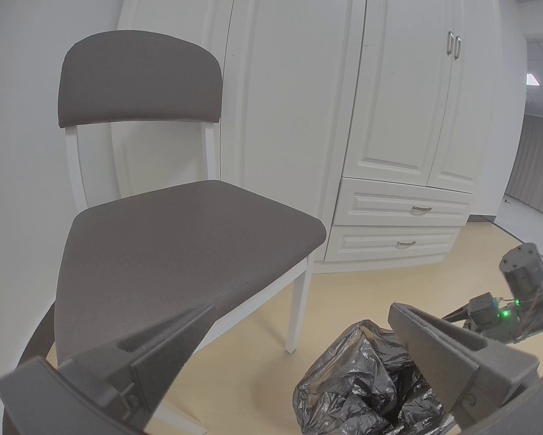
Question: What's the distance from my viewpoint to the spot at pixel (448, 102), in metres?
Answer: About 0.464 metres.

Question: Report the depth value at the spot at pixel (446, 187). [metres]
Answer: Somewhere near 0.626 metres.

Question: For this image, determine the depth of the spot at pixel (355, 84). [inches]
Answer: Roughly 18.6 inches from the viewpoint.

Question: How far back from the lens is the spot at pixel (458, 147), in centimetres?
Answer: Roughly 54.2 centimetres.

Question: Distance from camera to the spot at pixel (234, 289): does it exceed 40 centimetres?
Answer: nope

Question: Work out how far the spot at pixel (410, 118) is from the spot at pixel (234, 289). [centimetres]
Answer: That's roughly 73.9 centimetres.

